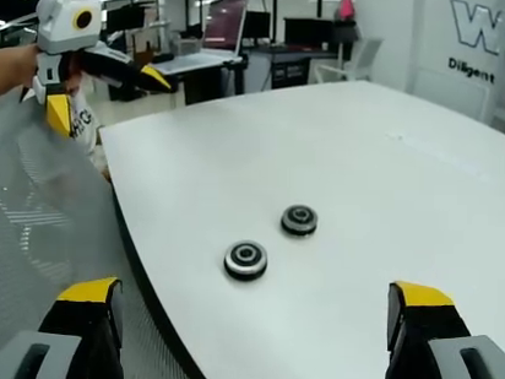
What width must the gripper clear to close on the small metal wheel at 245,261? Tell me briefly.
About 40 mm across.
How far into the scene is the small metal wheel at 245,261, counting from the camera? Tell me briefly.
Close to 231 mm.
